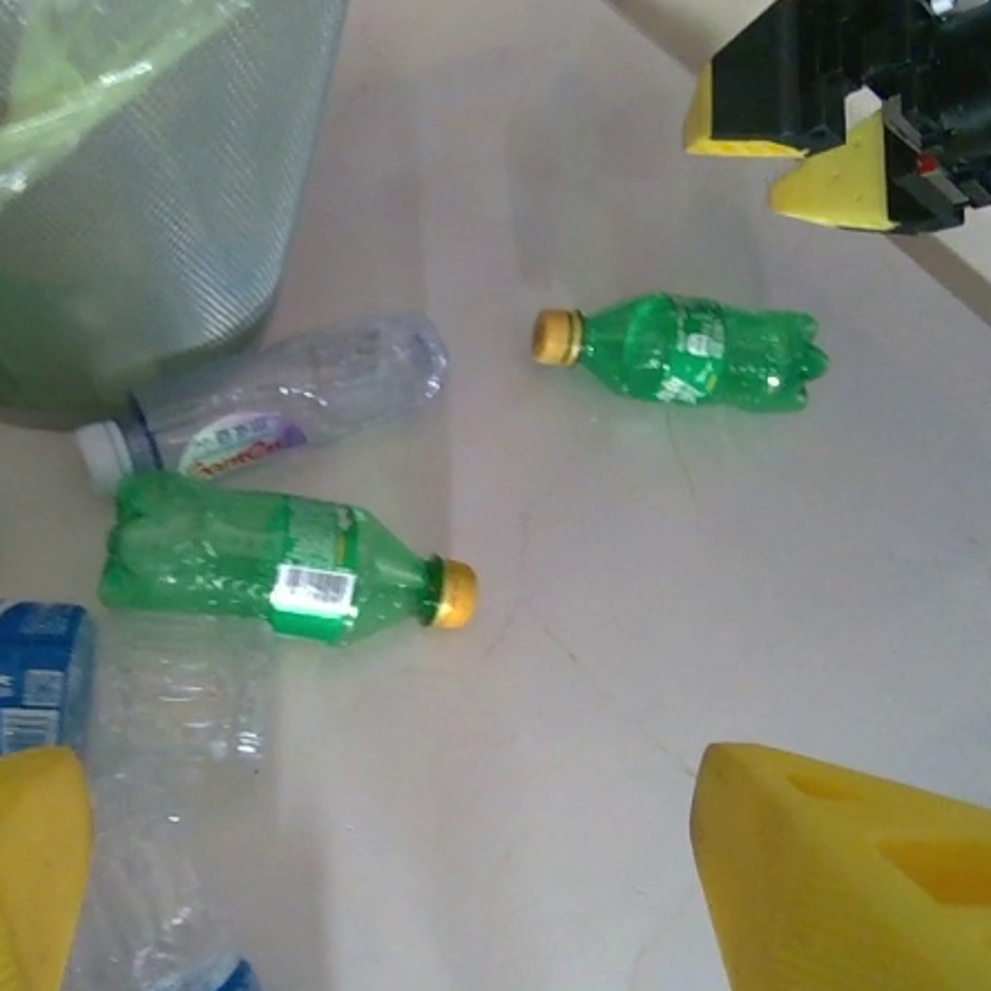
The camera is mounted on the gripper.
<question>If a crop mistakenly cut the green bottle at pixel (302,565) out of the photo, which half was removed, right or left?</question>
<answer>left</answer>
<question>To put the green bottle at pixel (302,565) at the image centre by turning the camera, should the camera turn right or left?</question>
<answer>left</answer>
